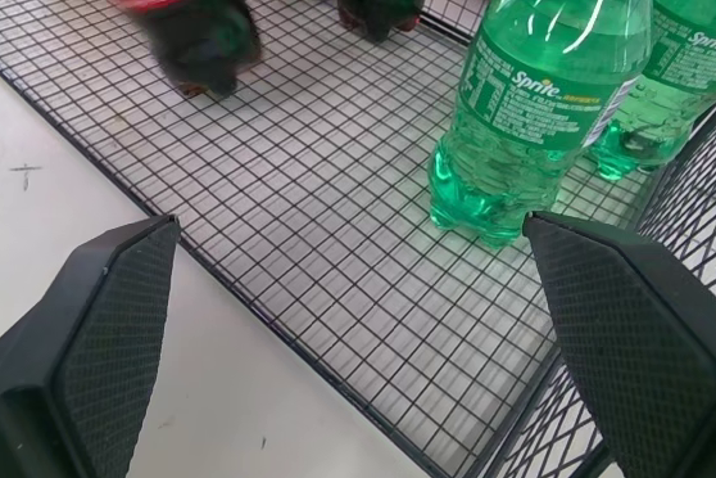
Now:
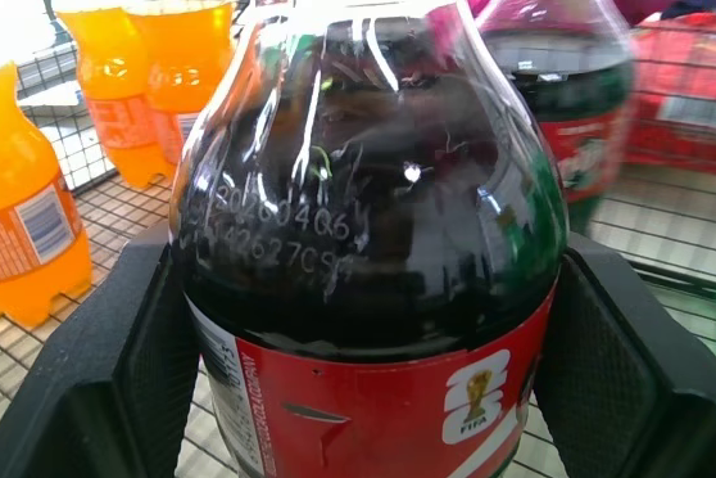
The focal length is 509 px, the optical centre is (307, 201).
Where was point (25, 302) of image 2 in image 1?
out of view
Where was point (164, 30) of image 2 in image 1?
out of view
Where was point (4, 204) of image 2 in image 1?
out of view
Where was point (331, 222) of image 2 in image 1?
out of view
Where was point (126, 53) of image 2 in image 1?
out of view
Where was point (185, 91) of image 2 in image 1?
out of view
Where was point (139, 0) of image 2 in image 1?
out of view
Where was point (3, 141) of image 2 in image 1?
out of view
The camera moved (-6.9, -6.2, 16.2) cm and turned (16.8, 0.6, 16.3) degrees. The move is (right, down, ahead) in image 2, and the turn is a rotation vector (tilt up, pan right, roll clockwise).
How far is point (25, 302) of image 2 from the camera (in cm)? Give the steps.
Match in image 1: out of view, so can't triangulate
Depth ~ 23.7 cm
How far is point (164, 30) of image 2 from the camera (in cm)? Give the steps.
Match in image 1: out of view, so can't triangulate
Depth ~ 26.0 cm
